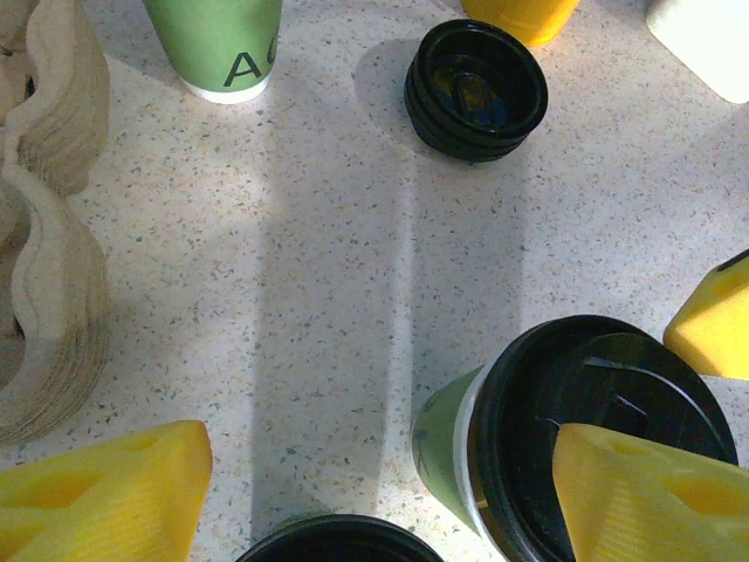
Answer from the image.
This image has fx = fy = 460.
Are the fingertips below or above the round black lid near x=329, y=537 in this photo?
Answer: above
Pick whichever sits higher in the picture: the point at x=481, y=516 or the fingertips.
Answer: the fingertips
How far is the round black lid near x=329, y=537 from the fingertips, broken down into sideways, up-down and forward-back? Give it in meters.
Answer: 0.014 left, then 0.052 down, then 0.014 forward
